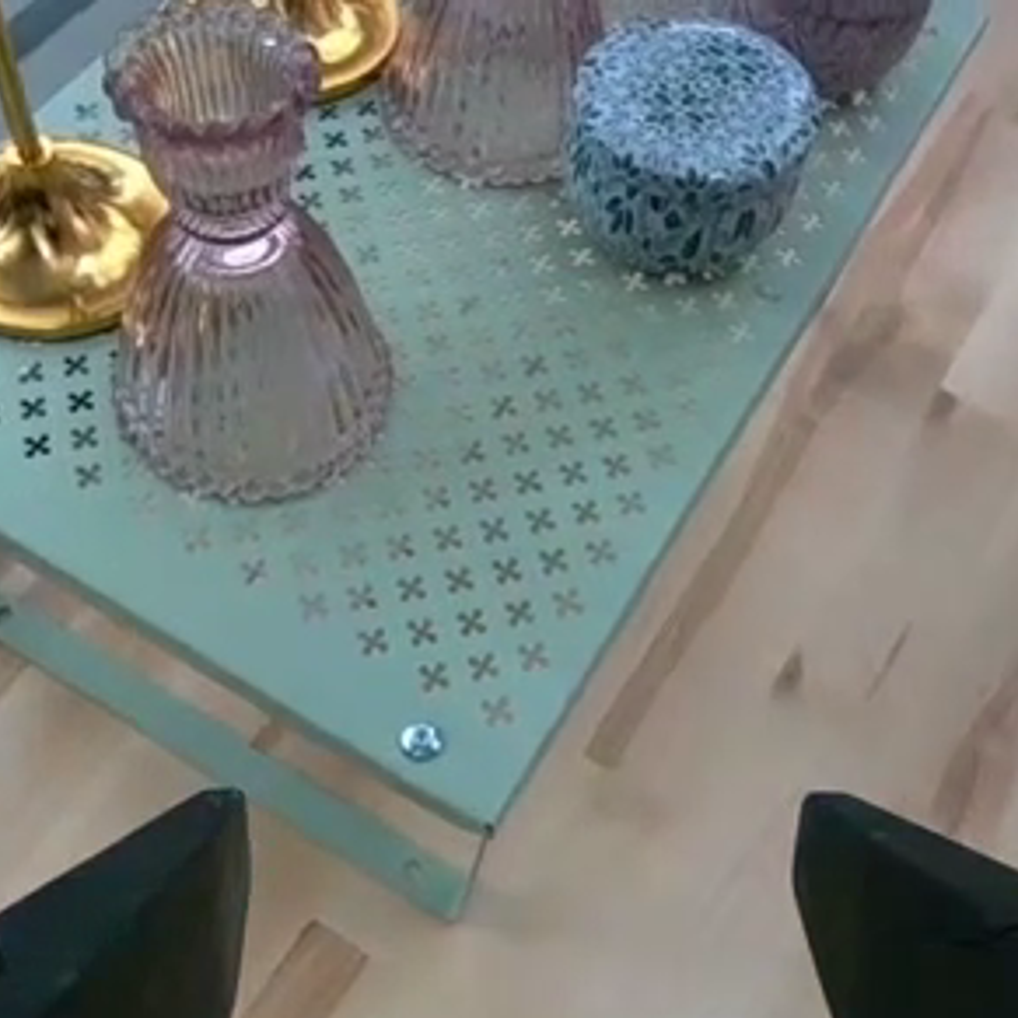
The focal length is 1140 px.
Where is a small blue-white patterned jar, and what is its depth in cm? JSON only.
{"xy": [690, 99], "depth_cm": 27.7}
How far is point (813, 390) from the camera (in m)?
0.460
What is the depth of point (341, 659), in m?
0.251
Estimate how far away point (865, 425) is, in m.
0.454
